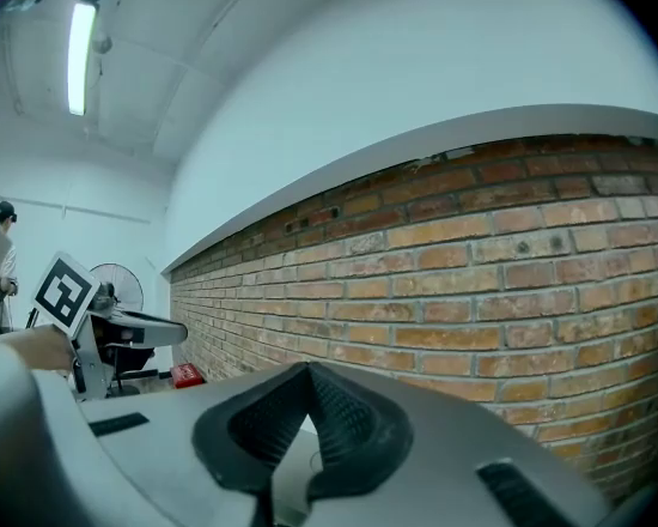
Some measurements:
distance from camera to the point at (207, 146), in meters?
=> The point at (207, 146) sits about 1.067m away.
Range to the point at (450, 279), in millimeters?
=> About 346mm from the camera.
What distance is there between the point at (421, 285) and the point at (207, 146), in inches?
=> The distance is about 63.8in.
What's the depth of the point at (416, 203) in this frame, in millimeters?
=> 403mm.
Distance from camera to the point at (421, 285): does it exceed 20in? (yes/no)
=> No.
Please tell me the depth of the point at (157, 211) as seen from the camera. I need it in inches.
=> 70.8in, roughly.
